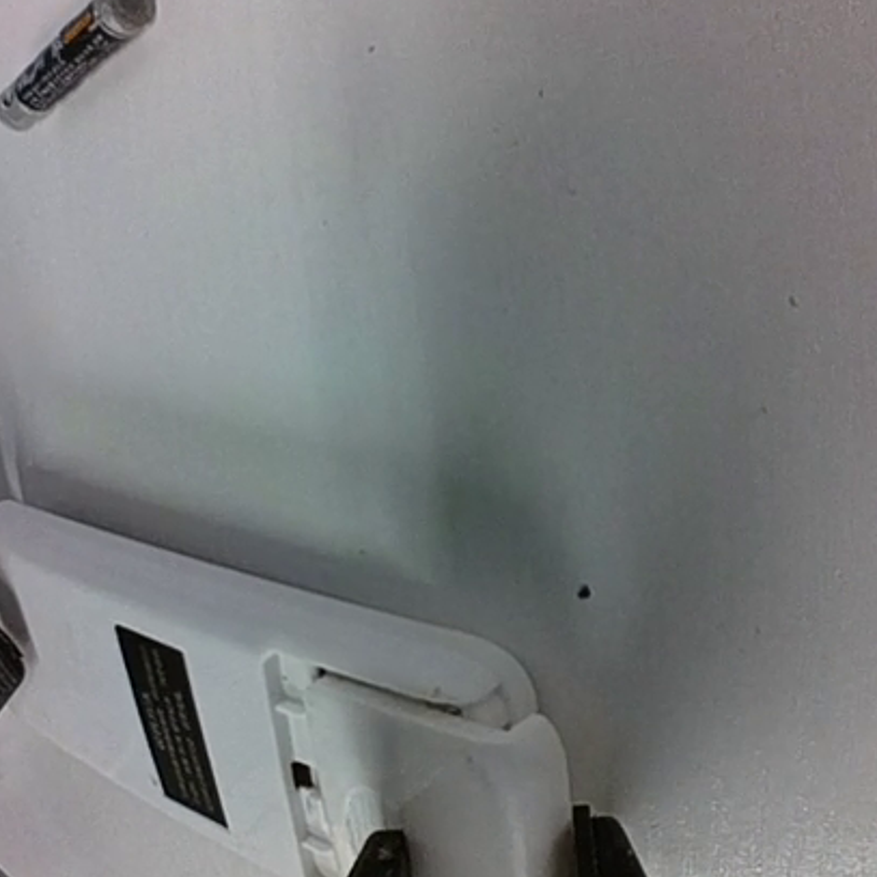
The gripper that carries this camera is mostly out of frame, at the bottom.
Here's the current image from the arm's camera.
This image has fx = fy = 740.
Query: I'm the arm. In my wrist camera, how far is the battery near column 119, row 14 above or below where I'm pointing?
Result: up by 114 millimeters
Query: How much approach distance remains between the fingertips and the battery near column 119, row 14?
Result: around 54 millimeters
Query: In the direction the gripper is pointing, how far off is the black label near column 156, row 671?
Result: around 22 millimeters
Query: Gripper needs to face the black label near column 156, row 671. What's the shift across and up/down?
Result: left by 51 millimeters, up by 14 millimeters
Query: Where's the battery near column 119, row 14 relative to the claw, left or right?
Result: left
